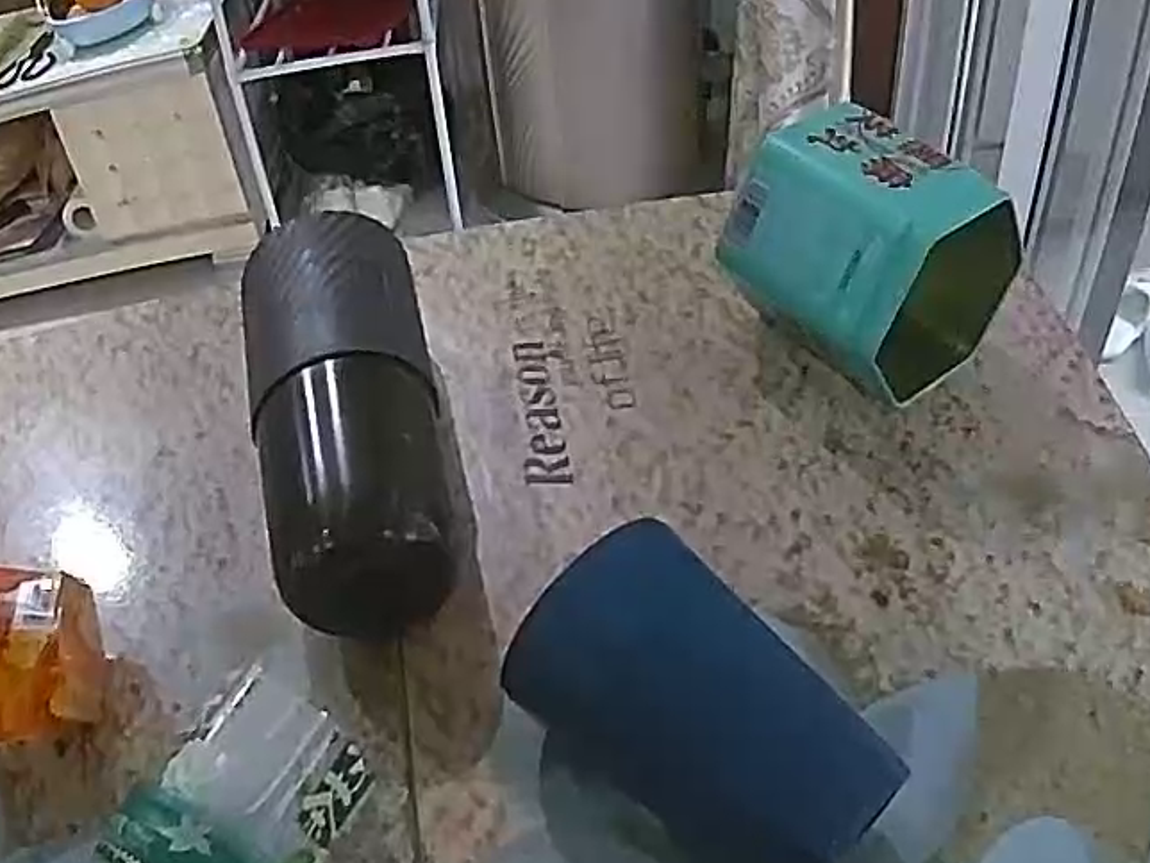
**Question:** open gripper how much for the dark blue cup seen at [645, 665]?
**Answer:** Approximately 65 mm.

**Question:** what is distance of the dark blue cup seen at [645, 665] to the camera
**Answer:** Approximately 316 mm.

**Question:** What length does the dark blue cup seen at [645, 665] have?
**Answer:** Approximately 115 mm.

